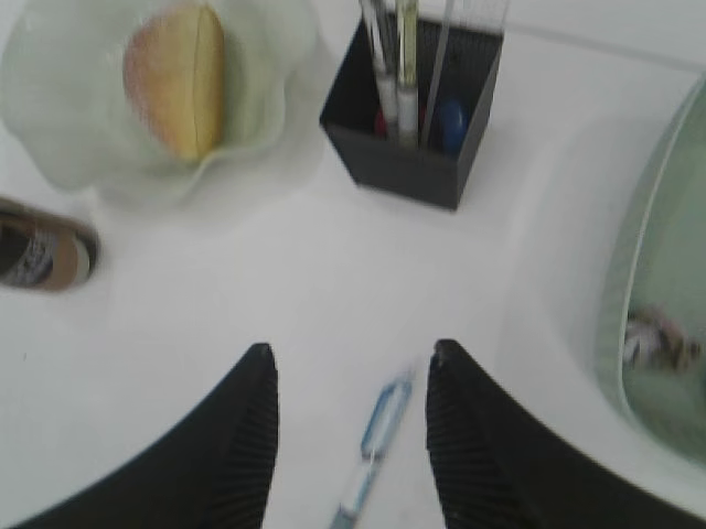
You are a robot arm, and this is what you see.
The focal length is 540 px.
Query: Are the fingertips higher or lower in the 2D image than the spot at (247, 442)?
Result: Higher.
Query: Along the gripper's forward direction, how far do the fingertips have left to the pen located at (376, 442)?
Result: Approximately 14.7 cm.
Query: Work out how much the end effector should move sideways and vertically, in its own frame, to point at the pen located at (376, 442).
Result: 1.8 cm right / 17.1 cm down.
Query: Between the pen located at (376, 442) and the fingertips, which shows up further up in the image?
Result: The fingertips.
